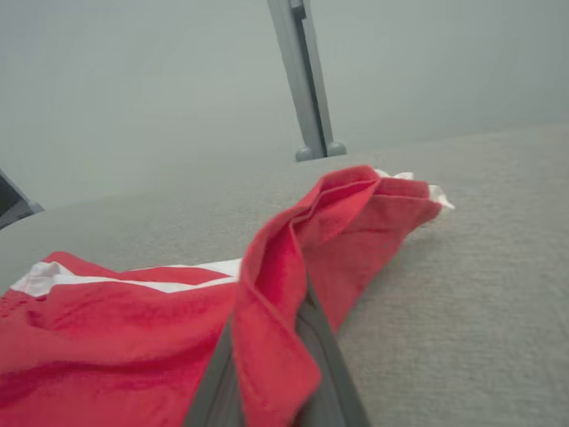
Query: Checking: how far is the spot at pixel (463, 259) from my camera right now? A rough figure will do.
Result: 17 centimeters.
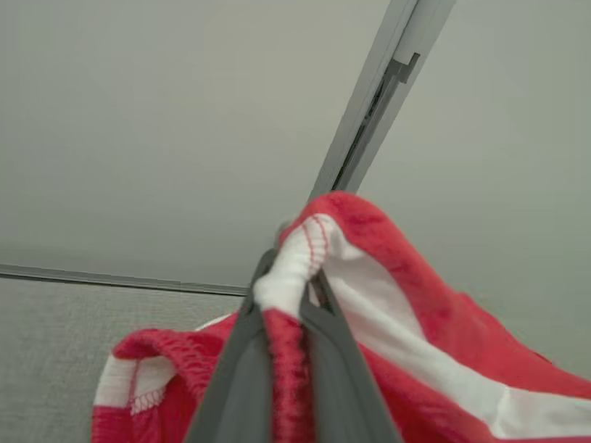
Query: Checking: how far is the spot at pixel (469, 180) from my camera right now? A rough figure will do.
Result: 57 centimeters.
